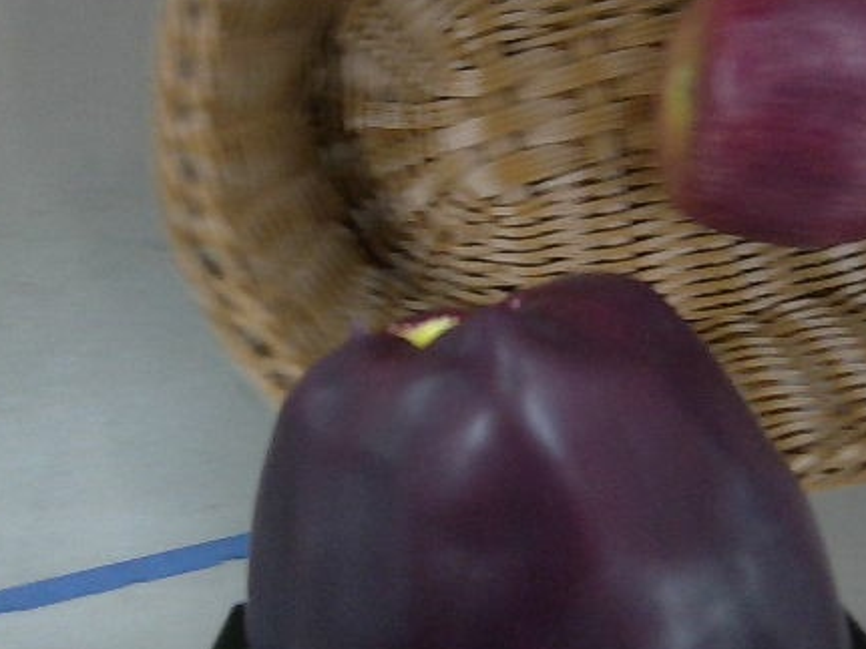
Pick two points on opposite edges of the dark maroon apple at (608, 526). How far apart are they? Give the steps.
True size: about 7.7 cm
Edge pixels: (254, 526), (814, 526)
Size in pixels = 814 - 254 = 560 px
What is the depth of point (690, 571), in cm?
11.4
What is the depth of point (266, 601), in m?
0.127
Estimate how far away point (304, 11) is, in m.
0.284
